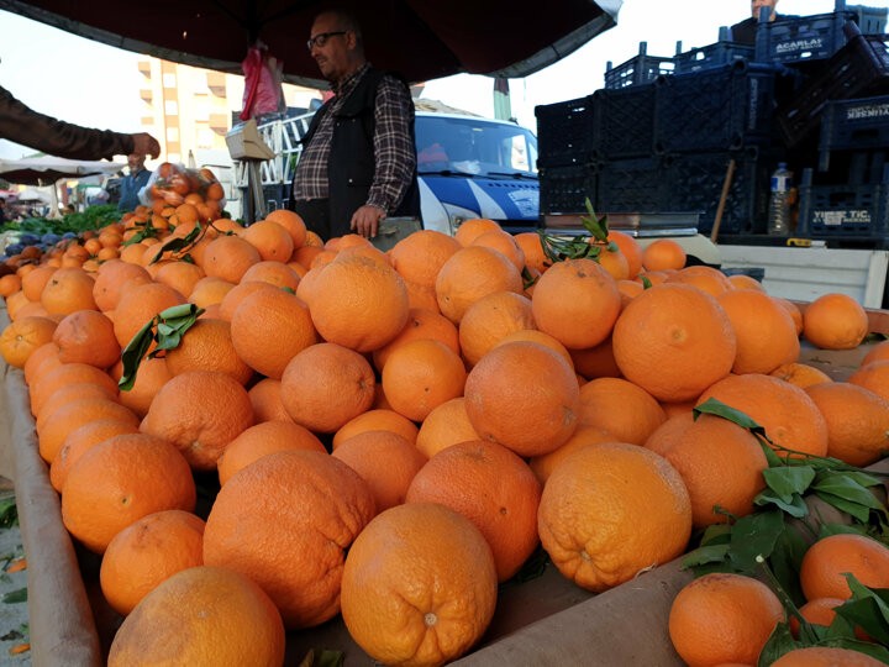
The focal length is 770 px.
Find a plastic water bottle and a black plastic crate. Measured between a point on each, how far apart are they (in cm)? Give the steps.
Plastic water bottle: at (779, 201), depth ≈ 327.6 cm
Black plastic crate: at (715, 109), depth ≈ 337.7 cm
Gap across the image ≈ 48.3 cm
Depth gap = 337.7 - 327.6 = 10.1 cm
Straight-line distance = √(gap across the image² + depth gap²) = √(48.3² + 10.1²) = 49.3 cm
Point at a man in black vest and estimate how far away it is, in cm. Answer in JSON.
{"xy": [354, 140], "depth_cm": 297.3}
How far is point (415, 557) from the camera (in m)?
1.146
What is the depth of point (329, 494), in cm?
122.5
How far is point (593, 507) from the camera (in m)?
1.201
